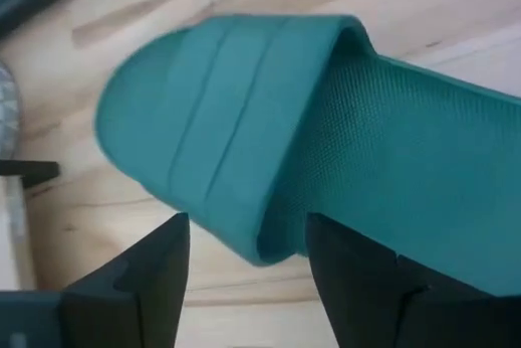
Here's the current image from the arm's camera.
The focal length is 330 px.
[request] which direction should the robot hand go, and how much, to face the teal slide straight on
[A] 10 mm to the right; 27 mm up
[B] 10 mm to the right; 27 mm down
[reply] A
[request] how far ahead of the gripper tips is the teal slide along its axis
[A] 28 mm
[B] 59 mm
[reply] A
